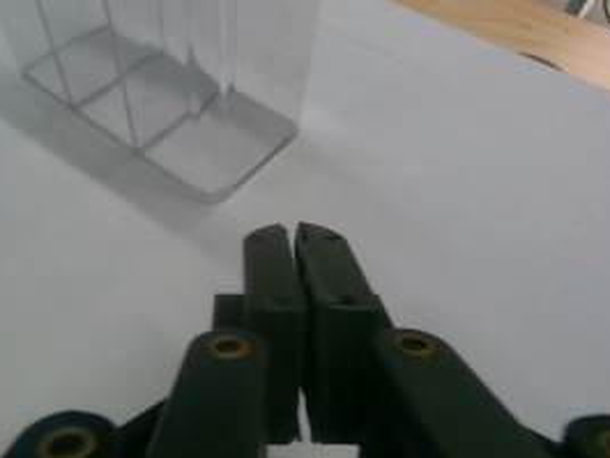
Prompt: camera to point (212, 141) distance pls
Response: 168 millimeters

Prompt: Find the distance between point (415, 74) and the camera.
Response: 254 millimeters

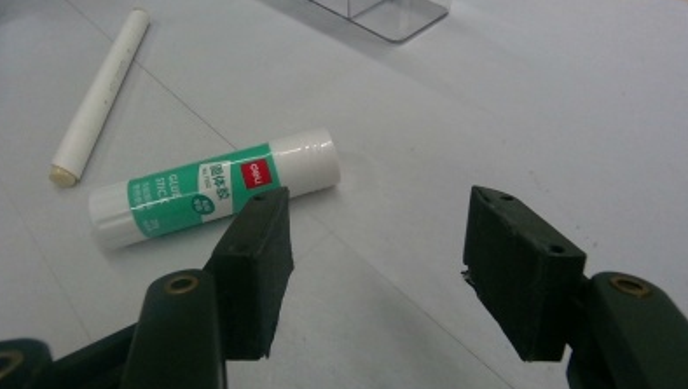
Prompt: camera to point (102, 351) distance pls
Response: 61 millimeters

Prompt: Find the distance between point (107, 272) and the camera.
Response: 153 millimeters

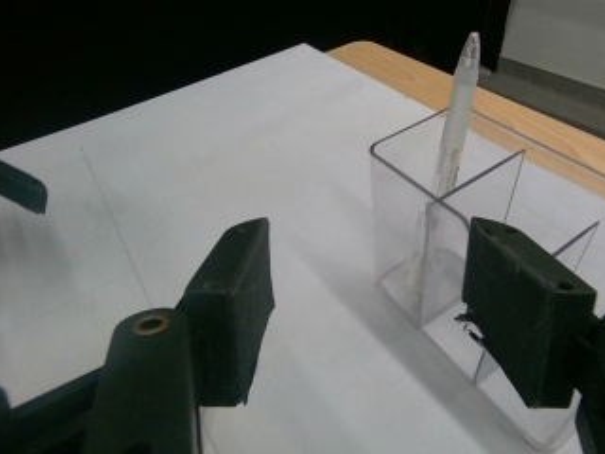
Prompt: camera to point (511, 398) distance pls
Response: 195 millimeters

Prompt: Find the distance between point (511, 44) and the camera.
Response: 1601 millimeters

